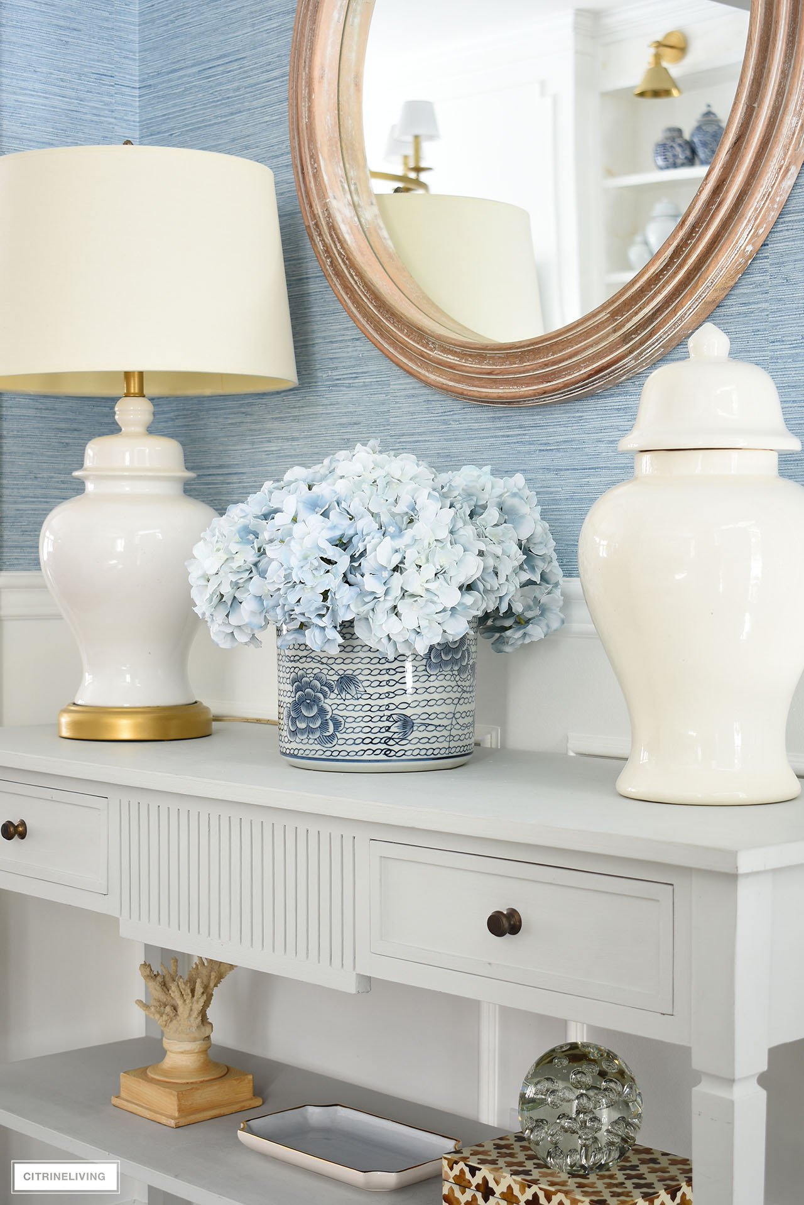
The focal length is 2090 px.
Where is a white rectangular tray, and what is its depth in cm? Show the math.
Pixel: (348, 1146)
Edge pixels: (240, 1127), (457, 1148)
Size in pixels = sqrt((457 - 240)**2 + (1148 - 1127)**2) = 218 px
Actual size ~ 25.2 cm
Distance = focal length * actual size / size in pixels = 2090 * 25.2 / 218 = 241.6 cm
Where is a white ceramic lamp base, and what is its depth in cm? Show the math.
Pixel: (129, 585)
Edge pixels: (124, 396), (132, 739)
Size in pixels = sqrt((132 - 124)**2 + (739 - 396)**2) = 343 px
Actual size ~ 41.4 cm
Distance = focal length * actual size / size in pixels = 2090 * 41.4 / 343 = 252.3 cm
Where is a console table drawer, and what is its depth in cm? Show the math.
Pixel: (549, 938)
Edge pixels: (370, 889), (671, 955)
Size in pixels = sqrt((671 - 370)**2 + (955 - 889)**2) = 308 px
Actual size ~ 28.0 cm
Distance = focal length * actual size / size in pixels = 2090 * 28.0 / 308 = 190.0 cm
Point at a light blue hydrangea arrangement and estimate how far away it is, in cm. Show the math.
Pixel: (379, 559)
Edge pixels: (187, 563), (552, 556)
Size in pixels = sqrt((552 - 187)**2 + (563 - 556)**2) = 365 px
Actual size ~ 37.6 cm
Distance = focal length * actual size / size in pixels = 2090 * 37.6 / 365 = 215.3 cm
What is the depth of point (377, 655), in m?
2.162
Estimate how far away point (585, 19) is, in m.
2.295
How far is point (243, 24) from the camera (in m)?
2.790
